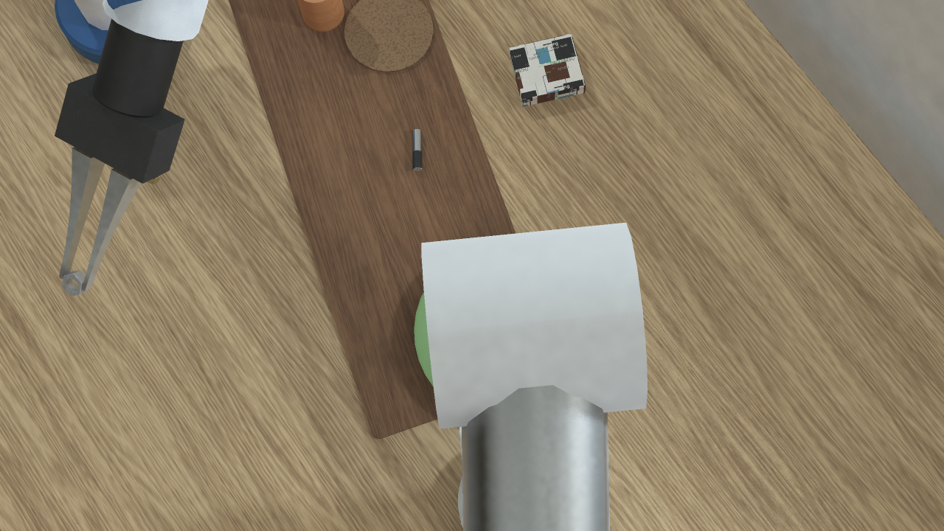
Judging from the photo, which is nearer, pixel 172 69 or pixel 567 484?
pixel 567 484

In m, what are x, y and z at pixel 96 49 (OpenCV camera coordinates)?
(-0.400, -0.230, 1.758)

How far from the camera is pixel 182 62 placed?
178.9 cm

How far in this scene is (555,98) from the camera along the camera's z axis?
5.768ft

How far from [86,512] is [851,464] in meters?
0.763

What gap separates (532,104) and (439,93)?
100 millimetres

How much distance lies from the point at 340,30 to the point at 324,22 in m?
0.026

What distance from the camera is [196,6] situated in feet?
4.208

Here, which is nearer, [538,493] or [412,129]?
[538,493]

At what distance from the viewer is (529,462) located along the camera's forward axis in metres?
0.897

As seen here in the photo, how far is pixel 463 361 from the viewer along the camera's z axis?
891 millimetres

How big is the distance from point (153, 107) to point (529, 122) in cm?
53.6

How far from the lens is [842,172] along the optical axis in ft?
5.665

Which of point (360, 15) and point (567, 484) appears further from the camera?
point (360, 15)

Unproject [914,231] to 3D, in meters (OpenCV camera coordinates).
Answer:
(0.457, -0.035, 1.705)

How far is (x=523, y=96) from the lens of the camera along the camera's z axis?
1.742 metres

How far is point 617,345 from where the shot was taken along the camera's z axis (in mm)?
891
